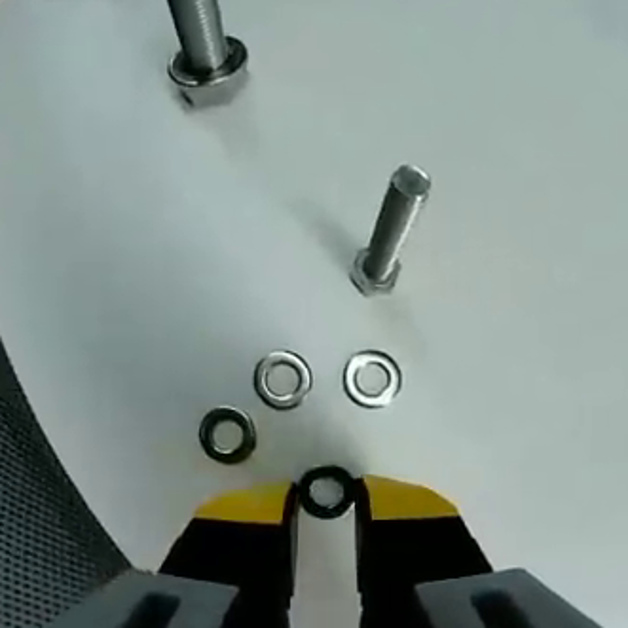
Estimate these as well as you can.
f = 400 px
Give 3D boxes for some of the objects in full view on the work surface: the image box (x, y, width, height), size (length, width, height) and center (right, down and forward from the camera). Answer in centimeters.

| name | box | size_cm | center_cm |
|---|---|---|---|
| silver metal bolt | [351, 165, 80, 131] | [1.4, 1.4, 6.0] | [2.1, -2.0, 11.1] |

